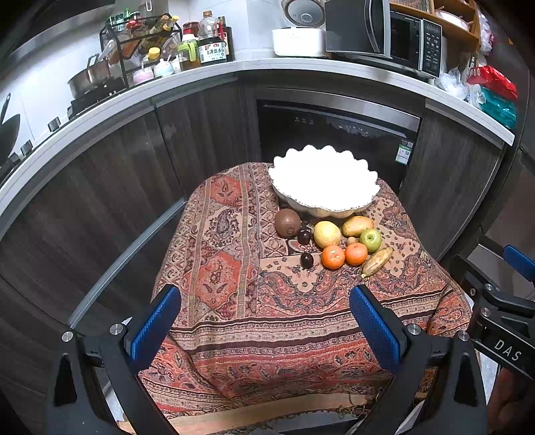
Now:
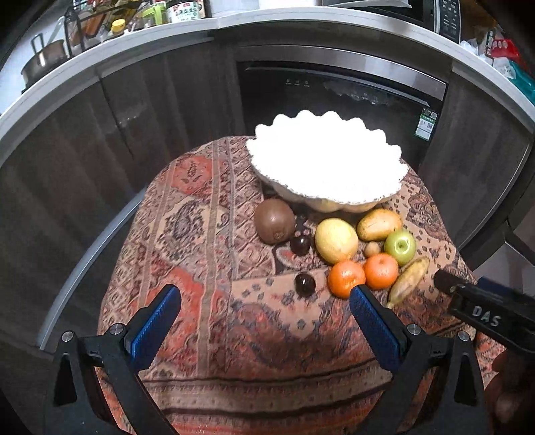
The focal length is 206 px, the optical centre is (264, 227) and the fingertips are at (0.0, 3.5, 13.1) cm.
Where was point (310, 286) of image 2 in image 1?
[310, 261]
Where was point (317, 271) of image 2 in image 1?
[315, 254]
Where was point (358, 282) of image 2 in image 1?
[340, 257]
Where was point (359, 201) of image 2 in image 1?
[341, 209]
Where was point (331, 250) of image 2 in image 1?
[323, 239]
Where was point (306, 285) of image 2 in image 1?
[308, 261]
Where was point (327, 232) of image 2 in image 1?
[320, 228]
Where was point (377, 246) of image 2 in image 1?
[354, 239]
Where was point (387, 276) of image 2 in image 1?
[358, 255]
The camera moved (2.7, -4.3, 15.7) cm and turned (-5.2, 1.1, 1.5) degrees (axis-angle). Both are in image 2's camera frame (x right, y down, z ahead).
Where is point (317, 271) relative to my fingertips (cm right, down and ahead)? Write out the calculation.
In image 1: (315, 254)
Lens distortion: small
Without the rotation = (315, 254) rotated by (5.2, -1.1, -1.5) degrees = (311, 234)
Disparity in y = 234 - 271 = -37 px
Pixels from centre = 234 - 227 = 7 px
Depth = (focal length × move down - pixels from centre × move ahead) / disparity = (206 × (-4.3) - 7 × 15.7) / (-37) = (-885.8 - 109.9) / (-37) = -995.7 / (-37) = 26.9 cm
Right of the camera ≈ 7.2 cm
Down from the camera ≈ 6.0 cm
From the fingertips = (right, down, depth) - fingertips = (7.2, 6.0, 26.9) - (0.0, 3.5, 13.1) = (7.2, 2.5, 13.8) cm
Between the fingers? no
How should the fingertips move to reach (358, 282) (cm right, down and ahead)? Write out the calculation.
In image 1: (340, 257)
Lens distortion: too large to triangulate
Depth ≈ 21.3 cm
Right of the camera ≈ 10.8 cm
Down from the camera ≈ 6.3 cm
From the fingertips = (right, down, depth) - fingertips = (10.8, 6.3, 21.3) - (0.0, 3.5, 13.1) = (10.8, 2.8, 8.2) cm
Between the fingers? no
